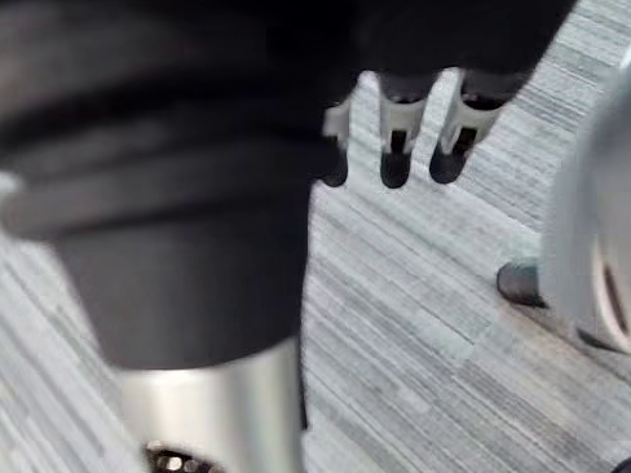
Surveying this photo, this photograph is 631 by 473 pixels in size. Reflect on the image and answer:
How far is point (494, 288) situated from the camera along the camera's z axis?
53.7cm

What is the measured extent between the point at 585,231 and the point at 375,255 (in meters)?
0.455

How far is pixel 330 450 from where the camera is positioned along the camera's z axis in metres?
0.575

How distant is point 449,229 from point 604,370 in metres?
0.272

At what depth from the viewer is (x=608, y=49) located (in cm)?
54.0

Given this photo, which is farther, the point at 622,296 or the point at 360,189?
the point at 360,189

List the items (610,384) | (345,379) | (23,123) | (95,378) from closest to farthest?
(23,123) → (610,384) → (345,379) → (95,378)

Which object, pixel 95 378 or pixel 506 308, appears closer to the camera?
pixel 506 308

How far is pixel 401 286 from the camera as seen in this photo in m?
0.584

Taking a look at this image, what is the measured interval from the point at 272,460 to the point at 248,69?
5.6cm

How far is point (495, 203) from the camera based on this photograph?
0.558 metres

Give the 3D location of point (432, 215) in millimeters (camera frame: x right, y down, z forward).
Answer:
(178, -32, 588)

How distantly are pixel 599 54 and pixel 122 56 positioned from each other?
69.0 cm

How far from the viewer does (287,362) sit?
6.1 cm

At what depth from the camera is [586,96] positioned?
0.539 m

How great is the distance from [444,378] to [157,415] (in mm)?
554

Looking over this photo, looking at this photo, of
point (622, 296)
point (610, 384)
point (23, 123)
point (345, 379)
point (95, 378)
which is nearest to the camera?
point (23, 123)

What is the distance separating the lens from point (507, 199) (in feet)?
1.813

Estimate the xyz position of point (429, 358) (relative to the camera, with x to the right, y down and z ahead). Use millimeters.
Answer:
(167, 179, 548)

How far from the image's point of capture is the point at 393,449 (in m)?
0.542

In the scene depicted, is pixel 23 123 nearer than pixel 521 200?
Yes

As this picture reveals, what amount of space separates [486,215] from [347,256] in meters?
0.218

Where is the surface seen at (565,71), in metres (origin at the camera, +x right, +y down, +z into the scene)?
(0.356, -0.234, 0.555)
